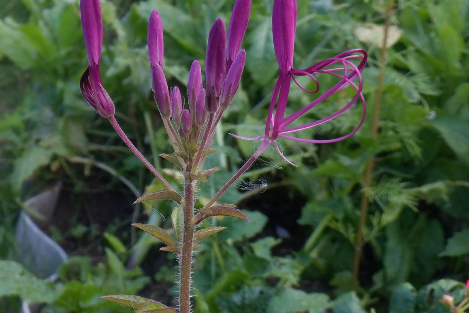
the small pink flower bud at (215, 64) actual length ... 3 cm.
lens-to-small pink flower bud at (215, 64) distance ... 28 cm.
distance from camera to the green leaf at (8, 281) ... 48 cm.
